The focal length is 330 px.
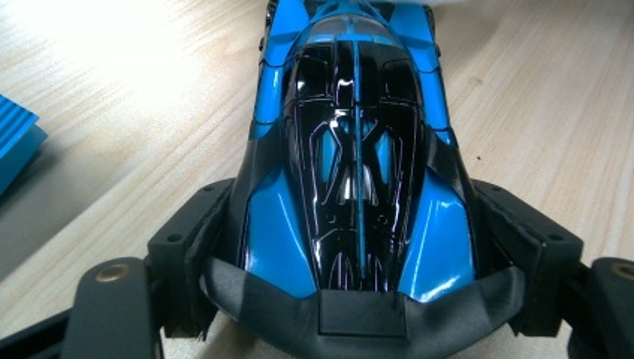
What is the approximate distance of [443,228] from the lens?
2.88 inches

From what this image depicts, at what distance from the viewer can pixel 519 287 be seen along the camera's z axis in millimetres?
62

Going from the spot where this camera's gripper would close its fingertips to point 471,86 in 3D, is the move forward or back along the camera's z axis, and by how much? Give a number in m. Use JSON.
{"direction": "forward", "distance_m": 0.029}

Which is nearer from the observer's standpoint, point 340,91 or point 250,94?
point 340,91

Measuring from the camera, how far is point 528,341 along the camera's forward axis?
8.5 centimetres

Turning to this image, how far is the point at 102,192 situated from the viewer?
11.4 cm

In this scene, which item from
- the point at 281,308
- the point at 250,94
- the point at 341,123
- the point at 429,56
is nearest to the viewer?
the point at 281,308

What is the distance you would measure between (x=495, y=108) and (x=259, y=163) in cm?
10.9

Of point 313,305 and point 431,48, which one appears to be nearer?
point 313,305

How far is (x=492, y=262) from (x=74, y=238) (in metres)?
0.12

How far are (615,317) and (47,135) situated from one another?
0.16 meters

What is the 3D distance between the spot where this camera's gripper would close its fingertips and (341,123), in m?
0.04

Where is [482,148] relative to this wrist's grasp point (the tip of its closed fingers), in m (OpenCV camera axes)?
(0.055, -0.019, 0.012)

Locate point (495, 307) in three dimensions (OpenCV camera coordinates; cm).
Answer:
(3.3, 2.4, 6.0)

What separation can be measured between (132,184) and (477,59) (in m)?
0.16

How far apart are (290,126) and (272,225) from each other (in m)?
0.03

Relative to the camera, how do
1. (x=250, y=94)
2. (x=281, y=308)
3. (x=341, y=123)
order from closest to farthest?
(x=281, y=308) < (x=341, y=123) < (x=250, y=94)

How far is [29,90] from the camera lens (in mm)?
139

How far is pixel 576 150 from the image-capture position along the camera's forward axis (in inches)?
4.97

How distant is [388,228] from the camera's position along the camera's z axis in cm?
7.2

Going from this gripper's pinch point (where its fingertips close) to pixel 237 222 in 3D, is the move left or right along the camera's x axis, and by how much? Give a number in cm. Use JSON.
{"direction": "left", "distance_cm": 2.8}

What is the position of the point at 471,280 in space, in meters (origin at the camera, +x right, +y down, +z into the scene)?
(0.032, 0.021, 0.068)

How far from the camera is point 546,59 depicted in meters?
0.15

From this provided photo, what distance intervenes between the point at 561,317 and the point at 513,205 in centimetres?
2.5

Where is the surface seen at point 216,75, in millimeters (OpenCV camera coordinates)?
(-45, -46, 144)

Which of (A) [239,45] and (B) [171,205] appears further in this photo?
(A) [239,45]

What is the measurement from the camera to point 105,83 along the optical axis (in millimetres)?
141
